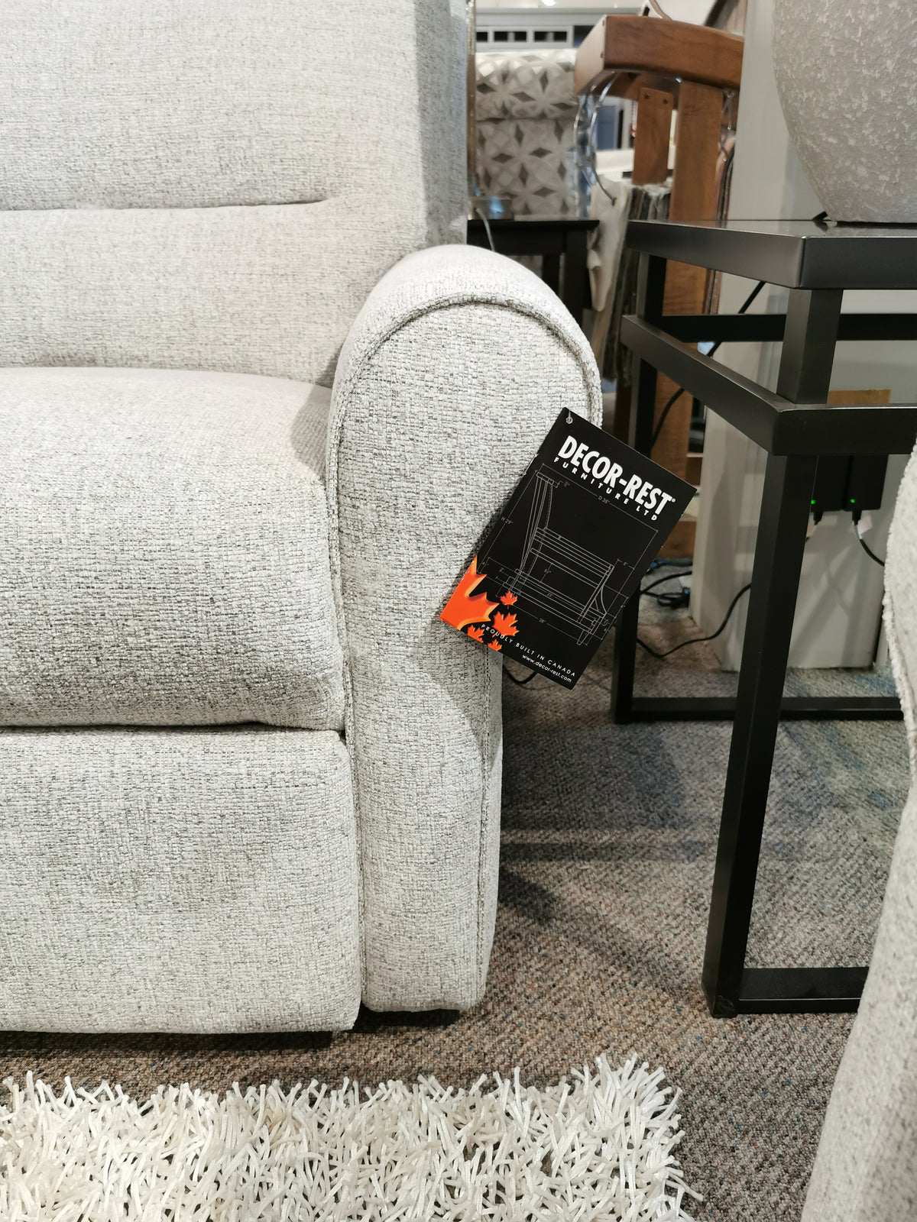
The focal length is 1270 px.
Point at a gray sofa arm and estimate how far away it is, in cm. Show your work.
Position in the image: (395, 576)
Edge pixels: (407, 1003), (456, 246)
Size in the image = √((456 − 407)² + (1003 − 246)²) = 759 px
Real size ≈ 59.8 cm
Distance = focal length × real size / size in the image = 1270 × 59.8 / 759 = 100.1 cm
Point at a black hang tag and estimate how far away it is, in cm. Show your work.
Position in the image: (568, 551)
Edge pixels: (501, 651), (631, 451)
Size in the image = √((631 − 501)² + (651 − 451)²) = 239 px
Real size ≈ 18.7 cm
Distance = focal length × real size / size in the image = 1270 × 18.7 / 239 = 99.4 cm
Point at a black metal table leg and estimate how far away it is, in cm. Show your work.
Position in the image: (766, 700)
Edge pixels: (751, 1008), (800, 290)
Size in the image = √((800 − 751)² + (1008 − 290)²) = 720 px
Real size ≈ 61.4 cm
Distance = focal length × real size / size in the image = 1270 × 61.4 / 720 = 108.3 cm
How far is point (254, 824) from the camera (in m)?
1.03
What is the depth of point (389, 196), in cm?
137.0
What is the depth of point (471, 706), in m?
1.04
